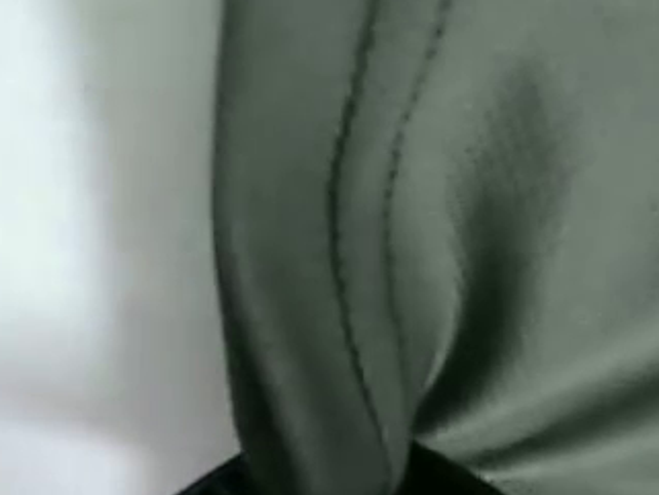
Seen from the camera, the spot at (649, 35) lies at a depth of 11.7 cm.
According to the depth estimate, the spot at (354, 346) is 12.4 cm from the camera.
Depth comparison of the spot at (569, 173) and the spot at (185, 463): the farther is the spot at (185, 463).
